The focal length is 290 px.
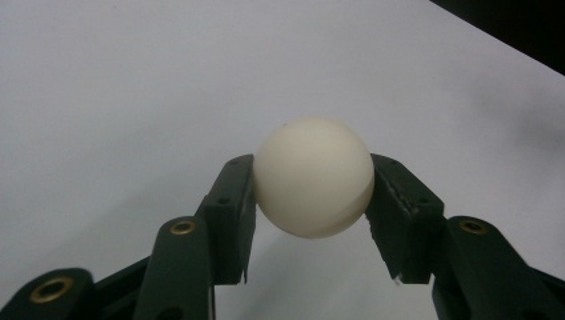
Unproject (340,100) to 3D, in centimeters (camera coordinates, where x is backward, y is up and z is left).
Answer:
(-24.6, 5.1, -4.9)

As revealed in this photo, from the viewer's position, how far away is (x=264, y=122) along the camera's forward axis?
21.2 cm

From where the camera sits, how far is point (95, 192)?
154mm

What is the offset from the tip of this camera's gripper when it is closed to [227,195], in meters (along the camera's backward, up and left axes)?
(0.038, -0.002, 0.024)

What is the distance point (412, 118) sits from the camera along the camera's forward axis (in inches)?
10.04

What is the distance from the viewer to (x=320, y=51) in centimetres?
28.5

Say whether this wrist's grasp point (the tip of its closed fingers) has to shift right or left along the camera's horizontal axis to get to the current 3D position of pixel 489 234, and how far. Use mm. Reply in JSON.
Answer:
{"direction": "right", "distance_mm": 37}

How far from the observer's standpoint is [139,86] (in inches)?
8.10

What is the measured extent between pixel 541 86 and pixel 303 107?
1.065 feet

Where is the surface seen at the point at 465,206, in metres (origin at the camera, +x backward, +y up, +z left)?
(-0.208, -0.033, -0.133)

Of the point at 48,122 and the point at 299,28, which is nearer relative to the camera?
the point at 48,122

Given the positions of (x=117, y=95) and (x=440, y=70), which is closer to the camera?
(x=117, y=95)

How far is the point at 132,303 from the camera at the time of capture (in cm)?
6.1

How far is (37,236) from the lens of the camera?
5.37 inches

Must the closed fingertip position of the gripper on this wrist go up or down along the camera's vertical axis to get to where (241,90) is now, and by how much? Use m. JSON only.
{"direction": "up", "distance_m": 0.063}

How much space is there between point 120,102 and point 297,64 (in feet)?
0.49

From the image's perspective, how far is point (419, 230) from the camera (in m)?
0.07

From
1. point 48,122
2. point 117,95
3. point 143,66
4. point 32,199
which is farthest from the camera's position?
point 143,66

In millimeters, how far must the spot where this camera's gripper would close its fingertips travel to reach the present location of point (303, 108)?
127

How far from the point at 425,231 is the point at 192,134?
15.8 centimetres

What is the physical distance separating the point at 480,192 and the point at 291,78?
17.6 cm

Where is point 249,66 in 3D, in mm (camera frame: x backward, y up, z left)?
(-247, 81, 28)

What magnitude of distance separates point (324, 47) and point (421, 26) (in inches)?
6.85

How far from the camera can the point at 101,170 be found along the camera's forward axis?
0.535ft

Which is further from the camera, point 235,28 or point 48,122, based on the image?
point 235,28

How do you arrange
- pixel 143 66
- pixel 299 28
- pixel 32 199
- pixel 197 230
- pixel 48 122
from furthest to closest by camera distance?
pixel 299 28 > pixel 143 66 > pixel 48 122 > pixel 32 199 > pixel 197 230

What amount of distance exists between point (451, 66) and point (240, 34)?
0.785 feet
